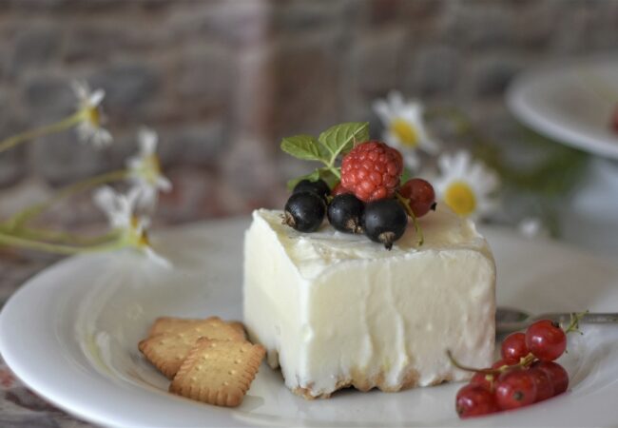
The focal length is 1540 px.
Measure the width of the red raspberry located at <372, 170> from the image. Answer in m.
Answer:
0.019 m
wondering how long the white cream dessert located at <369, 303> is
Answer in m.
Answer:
0.072 m
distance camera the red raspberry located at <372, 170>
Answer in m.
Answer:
0.441 m
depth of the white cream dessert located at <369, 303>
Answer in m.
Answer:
0.439 m
